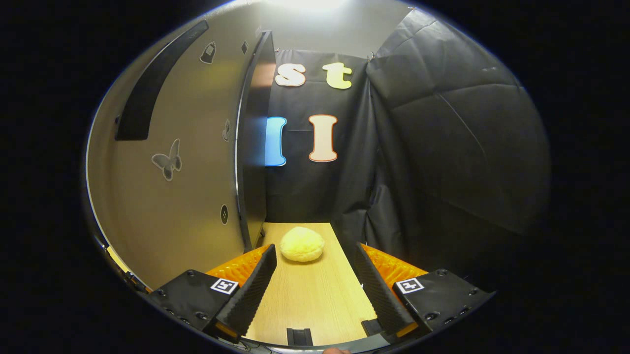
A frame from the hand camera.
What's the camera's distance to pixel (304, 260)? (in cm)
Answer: 51.0 cm
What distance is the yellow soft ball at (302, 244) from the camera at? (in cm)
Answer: 51.6 cm
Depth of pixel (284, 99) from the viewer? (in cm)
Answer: 73.4 cm
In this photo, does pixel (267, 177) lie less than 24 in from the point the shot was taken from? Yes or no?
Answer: no
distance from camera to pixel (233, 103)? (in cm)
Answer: 26.5 cm
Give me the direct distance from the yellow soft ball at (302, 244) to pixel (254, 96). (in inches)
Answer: 22.1 in
